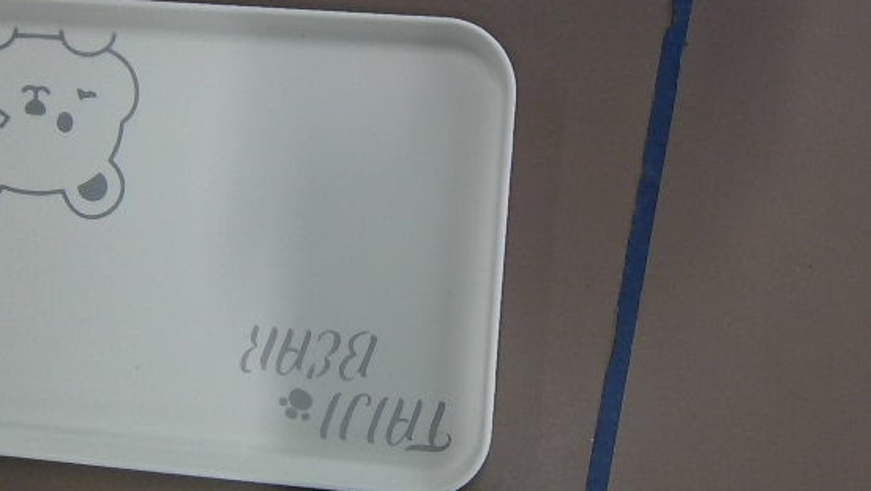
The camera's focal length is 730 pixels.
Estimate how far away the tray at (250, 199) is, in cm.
34.9
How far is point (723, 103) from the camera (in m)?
0.336
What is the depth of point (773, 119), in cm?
33.5
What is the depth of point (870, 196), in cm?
33.4
